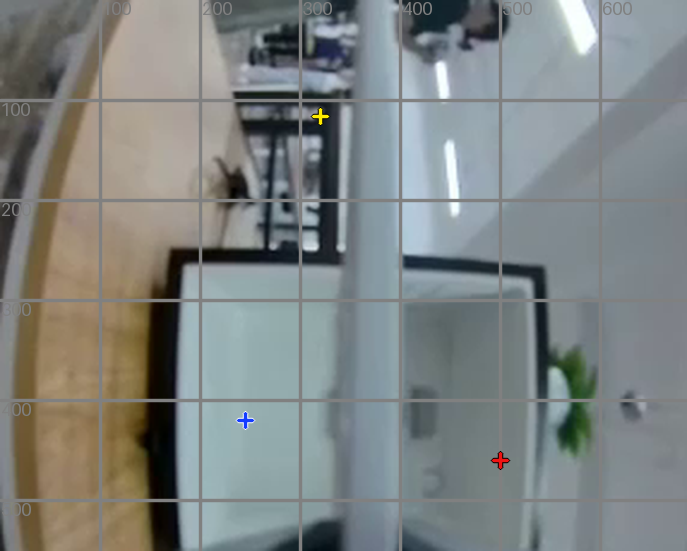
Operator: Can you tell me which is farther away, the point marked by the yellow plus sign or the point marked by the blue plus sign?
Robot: The point marked by the yellow plus sign.
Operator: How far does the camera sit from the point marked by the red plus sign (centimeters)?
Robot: 41.7 centimetres.
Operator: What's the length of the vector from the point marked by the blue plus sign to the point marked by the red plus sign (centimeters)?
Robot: 38.8 centimetres.
